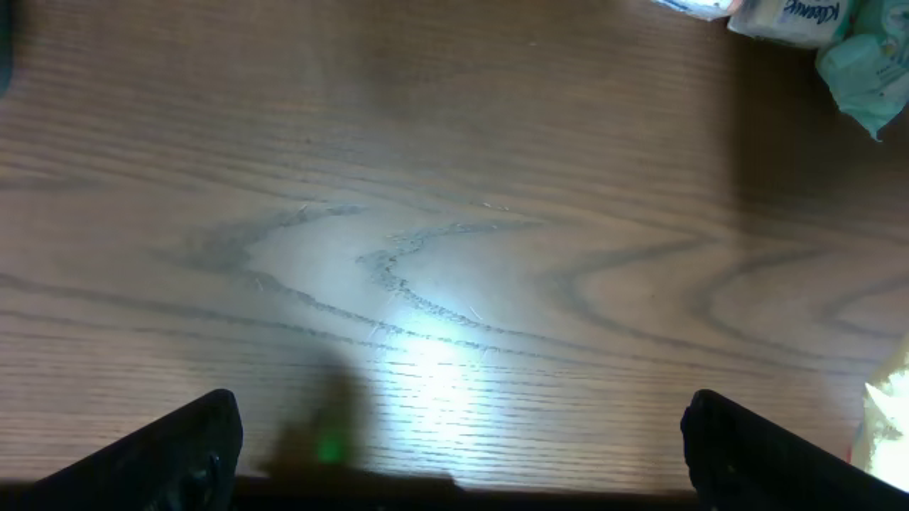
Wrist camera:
**Question:** Before approaching the teal packet, how far must I move horizontally and vertically to be lined up? Give it in centimeters.
**Answer:** 21.8 to the right and 5.6 up

**Question:** From the tips of the fingers, how far forward along the approach axis is the teal packet? Give it in centimeters. Digits only.
**Answer:** 19.5

